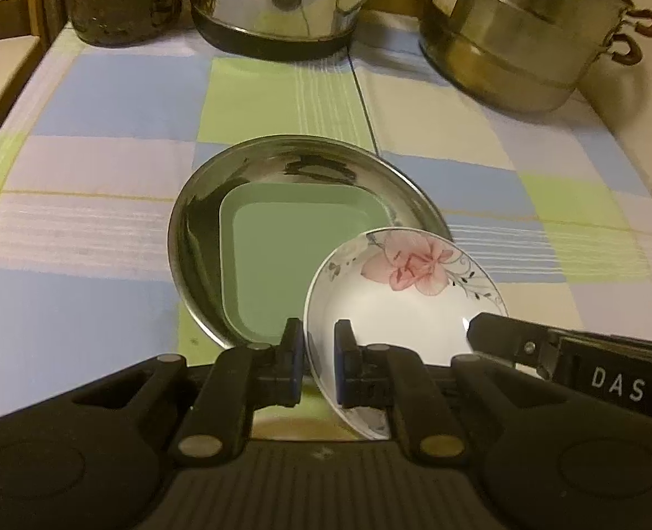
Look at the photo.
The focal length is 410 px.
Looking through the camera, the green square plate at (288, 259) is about 12.0 inches away.
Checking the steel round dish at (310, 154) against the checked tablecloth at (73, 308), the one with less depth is the checked tablecloth.
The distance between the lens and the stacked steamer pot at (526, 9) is 14.6 inches.
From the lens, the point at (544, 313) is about 13.1 inches away.
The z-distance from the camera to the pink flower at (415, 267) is 7.8 inches.
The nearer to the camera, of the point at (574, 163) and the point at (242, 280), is the point at (242, 280).
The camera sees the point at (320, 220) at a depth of 12.9 inches.
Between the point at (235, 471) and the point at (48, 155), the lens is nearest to the point at (235, 471).
